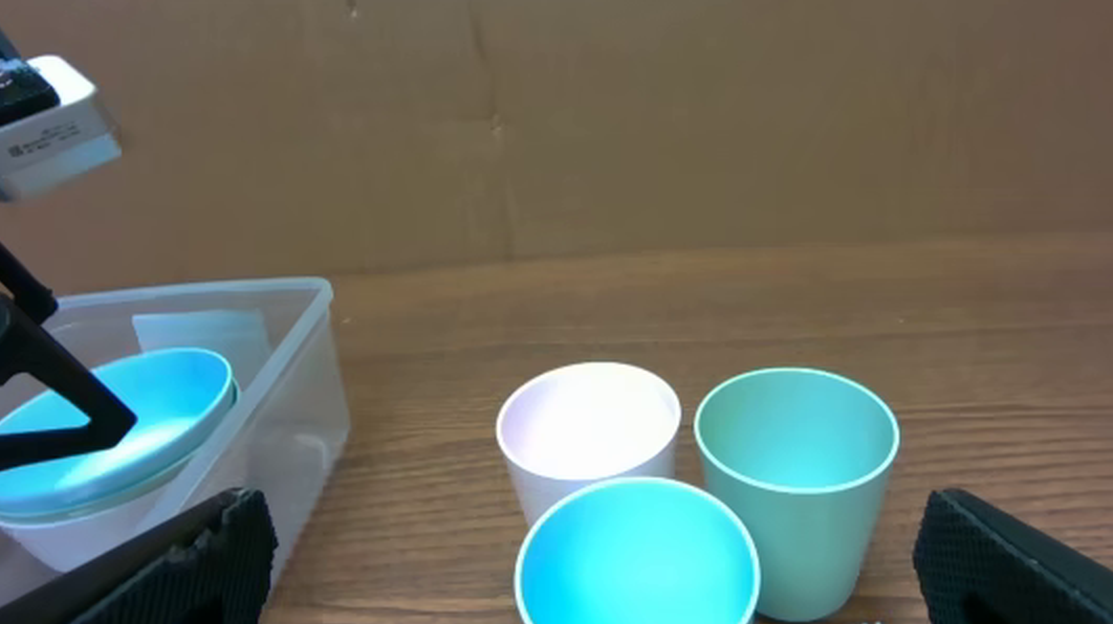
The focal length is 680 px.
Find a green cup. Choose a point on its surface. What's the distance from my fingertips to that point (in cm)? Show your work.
Where the fingertips would meet: pixel (583, 529), depth ≈ 9.5 cm
Green cup: pixel (793, 428), depth ≈ 30.6 cm
Forward = object depth − fingertip depth = 30.6 − 9.5 = 21.1 cm
Right of the fingertips ≈ 9.4 cm
Down from the fingertips ≈ 3.2 cm
Straight-line distance = √(forward² + right² + down²) = √(21.1² + 9.4² + 3.2²) = 23.3 cm
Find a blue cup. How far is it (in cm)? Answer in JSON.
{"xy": [640, 558], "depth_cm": 25.1}
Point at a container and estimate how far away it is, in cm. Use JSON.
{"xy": [258, 321], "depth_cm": 40.2}
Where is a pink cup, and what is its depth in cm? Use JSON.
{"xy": [587, 419], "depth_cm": 31.7}
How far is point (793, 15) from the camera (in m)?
0.536
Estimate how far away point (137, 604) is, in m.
0.069
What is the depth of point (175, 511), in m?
0.233
